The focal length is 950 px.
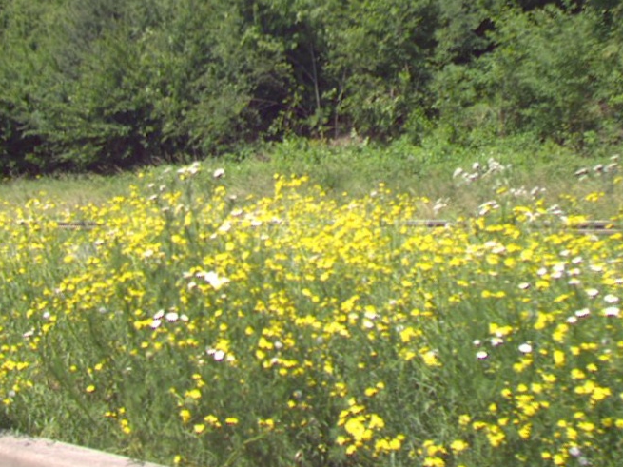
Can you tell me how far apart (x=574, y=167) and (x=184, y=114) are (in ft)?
49.6

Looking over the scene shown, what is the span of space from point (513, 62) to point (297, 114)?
384 inches

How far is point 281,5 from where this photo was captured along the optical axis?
3742cm

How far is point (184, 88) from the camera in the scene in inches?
1503

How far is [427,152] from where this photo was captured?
3387 cm

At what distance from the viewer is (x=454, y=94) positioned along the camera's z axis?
35.3 metres

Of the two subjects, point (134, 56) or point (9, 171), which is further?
point (9, 171)

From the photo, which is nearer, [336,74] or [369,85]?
[369,85]

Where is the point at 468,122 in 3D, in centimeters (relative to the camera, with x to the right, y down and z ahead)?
(585, -414, 3698)

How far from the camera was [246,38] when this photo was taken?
37844 mm

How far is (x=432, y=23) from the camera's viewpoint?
1547 inches

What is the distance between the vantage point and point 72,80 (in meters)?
41.0

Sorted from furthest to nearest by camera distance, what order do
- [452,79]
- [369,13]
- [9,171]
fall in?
[9,171] > [369,13] > [452,79]

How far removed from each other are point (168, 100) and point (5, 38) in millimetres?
13026

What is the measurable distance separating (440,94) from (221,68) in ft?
33.5

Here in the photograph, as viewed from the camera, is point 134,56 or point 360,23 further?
point 134,56

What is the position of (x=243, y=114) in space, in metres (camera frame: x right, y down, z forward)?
(-2.86, -4.73, 38.62)

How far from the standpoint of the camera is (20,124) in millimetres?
41342

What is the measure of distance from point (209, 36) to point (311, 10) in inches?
185

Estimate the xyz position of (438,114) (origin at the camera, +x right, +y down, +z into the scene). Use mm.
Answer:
(4910, -4601, 38302)

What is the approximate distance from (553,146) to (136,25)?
20.1m

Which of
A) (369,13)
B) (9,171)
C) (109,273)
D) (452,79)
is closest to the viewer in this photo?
(109,273)

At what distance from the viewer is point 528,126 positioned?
3341 centimetres
